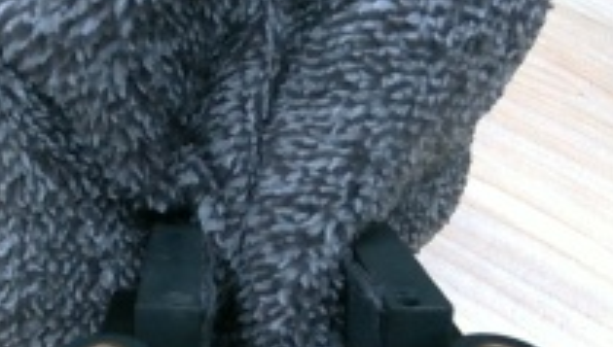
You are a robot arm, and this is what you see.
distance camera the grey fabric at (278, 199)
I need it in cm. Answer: 8.4 centimetres
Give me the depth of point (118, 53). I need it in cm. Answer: 7.9 centimetres
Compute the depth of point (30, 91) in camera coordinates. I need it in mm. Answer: 79 millimetres
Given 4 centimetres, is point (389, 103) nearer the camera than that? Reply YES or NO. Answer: NO
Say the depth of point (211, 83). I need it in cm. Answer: 9.0 centimetres
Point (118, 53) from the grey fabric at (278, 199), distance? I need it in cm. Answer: 2.8 centimetres
